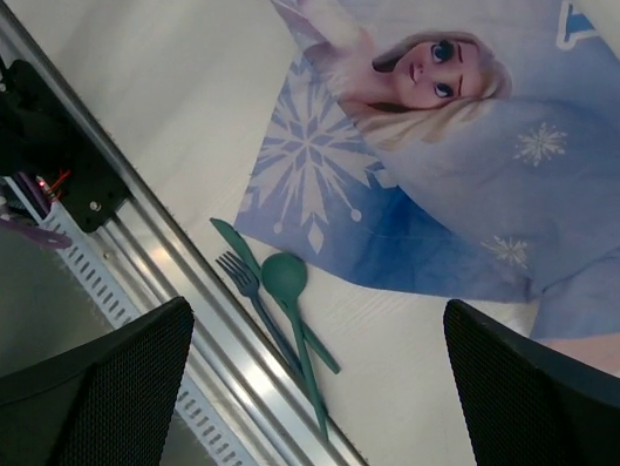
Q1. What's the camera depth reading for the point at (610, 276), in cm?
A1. That's 33.7 cm.

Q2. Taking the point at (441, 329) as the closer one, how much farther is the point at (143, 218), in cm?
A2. 9.1 cm, approximately.

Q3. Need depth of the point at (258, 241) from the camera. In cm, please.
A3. About 43.5 cm.

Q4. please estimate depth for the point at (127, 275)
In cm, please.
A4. Close to 48.6 cm.

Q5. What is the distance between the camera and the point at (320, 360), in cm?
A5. 42.2 cm, roughly.

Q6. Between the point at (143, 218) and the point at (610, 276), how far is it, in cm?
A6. Roughly 42.4 cm.

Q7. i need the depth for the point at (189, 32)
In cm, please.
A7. Looks like 44.5 cm.

